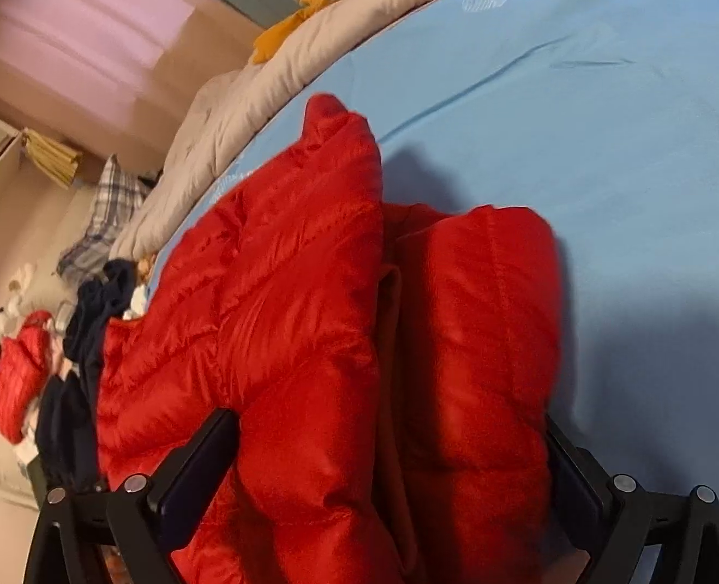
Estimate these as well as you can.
Input: Which is closer: the spot at pixel (171, 196), the spot at pixel (454, 184)?
Output: The spot at pixel (454, 184), I think.
Input: Who's closer to the camera, the spot at pixel (438, 264) or the spot at pixel (465, 42)?
Output: The spot at pixel (438, 264), I think.
Input: Does the spot at pixel (531, 554) or the spot at pixel (444, 120) sit farther from the camera?
Output: The spot at pixel (444, 120) is more distant.
Input: distance from camera to the spot at pixel (610, 467)?
Output: I'd say 7.3 centimetres.
Input: how far apart the spot at pixel (610, 467) and the spot at pixel (171, 196)
Output: Roughly 90.7 centimetres in a straight line.
